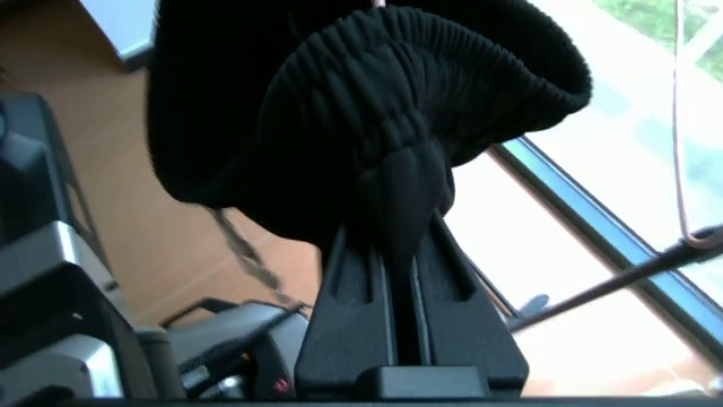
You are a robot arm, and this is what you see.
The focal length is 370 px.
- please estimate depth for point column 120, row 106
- 154.1 cm
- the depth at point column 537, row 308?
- 108.8 cm
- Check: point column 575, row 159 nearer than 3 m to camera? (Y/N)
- Y
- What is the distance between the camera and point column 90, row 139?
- 148.3 cm
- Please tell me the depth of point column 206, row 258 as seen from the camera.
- 124.7 cm
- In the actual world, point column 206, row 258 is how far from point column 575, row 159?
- 132.6 cm
